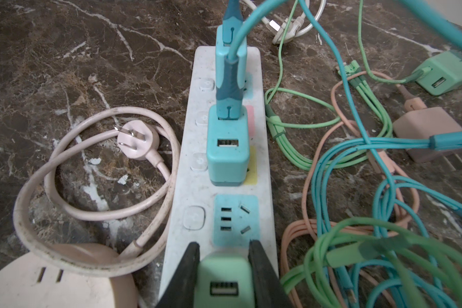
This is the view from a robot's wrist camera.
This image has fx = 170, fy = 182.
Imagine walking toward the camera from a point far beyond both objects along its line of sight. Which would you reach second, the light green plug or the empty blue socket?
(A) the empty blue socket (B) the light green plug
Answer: B
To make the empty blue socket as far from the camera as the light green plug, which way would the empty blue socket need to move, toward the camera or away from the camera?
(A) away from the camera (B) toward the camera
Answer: B
